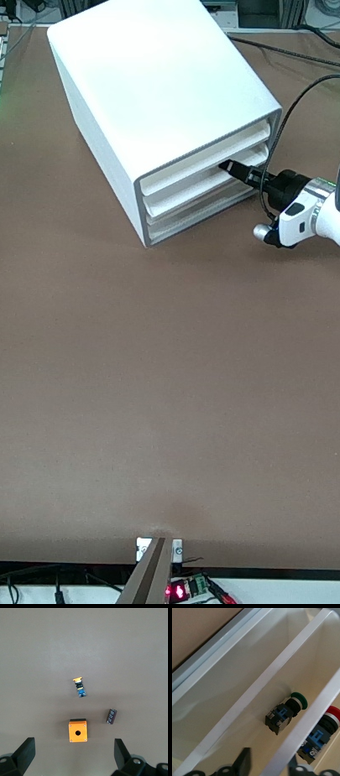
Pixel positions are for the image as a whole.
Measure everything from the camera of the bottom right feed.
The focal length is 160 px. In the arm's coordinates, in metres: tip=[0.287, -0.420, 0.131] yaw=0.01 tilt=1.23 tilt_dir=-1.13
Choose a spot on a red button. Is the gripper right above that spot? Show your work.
Red button: pixel (325, 729)
Spot straight below the gripper: (236, 727)
Gap right in the picture: about 0.079 m
Gap up in the picture: about -0.047 m
Picture right, in the arm's axes = (cos(yaw), sin(yaw)) = (cos(0.01), sin(0.01)) = (1.000, 0.010)
Picture up, in the arm's axes = (-sin(yaw), cos(yaw)) = (-0.010, 1.000)
Move = gap right * picture right + gap up * picture up = 0.079 * (1.000, 0.010) + (-0.047) * (-0.010, 1.000) = (0.079, -0.046) m
Target = tip + move = (0.287, -0.420) + (0.079, -0.046) = (0.366, -0.466) m
Length of the move = sqrt(0.079^2 + (-0.046)^2) = 0.091 m
Lined up (within 0.02 m)? 0.091 >= 0.02, so no
